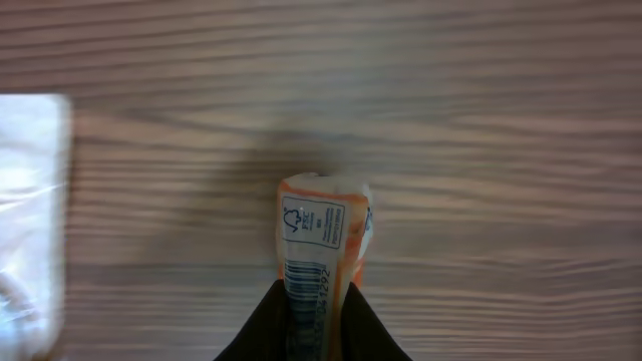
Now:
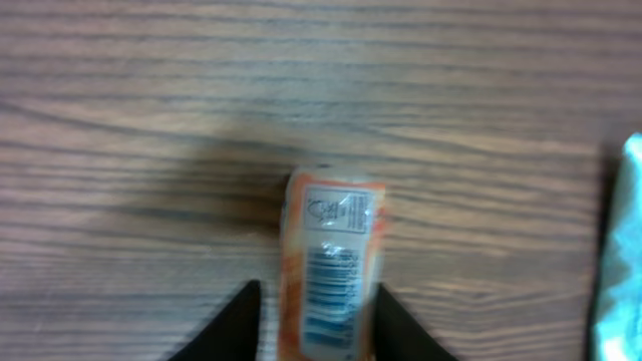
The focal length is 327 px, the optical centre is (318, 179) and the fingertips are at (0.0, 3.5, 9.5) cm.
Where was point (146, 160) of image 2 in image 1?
[219, 153]
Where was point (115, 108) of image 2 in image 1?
[194, 113]
